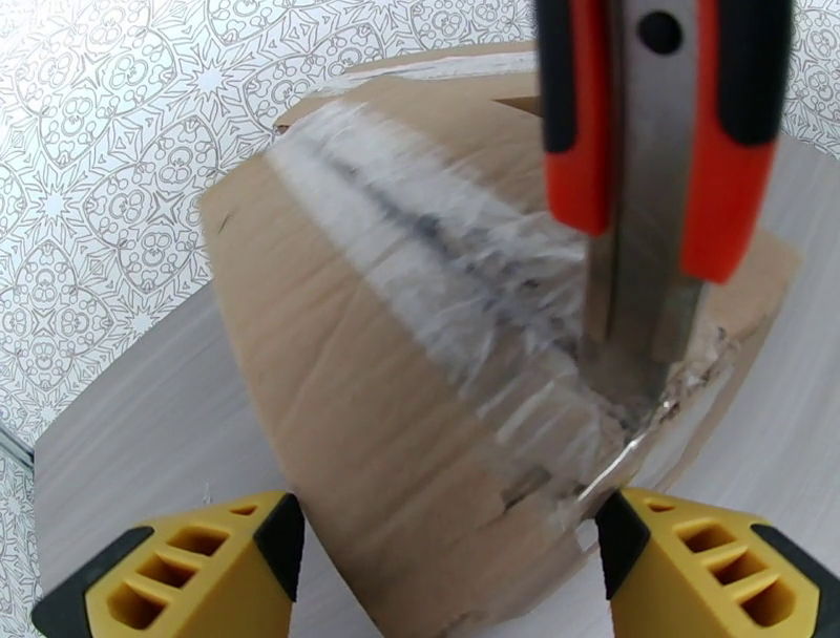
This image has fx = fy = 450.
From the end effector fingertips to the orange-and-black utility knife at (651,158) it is 8.2 centimetres.
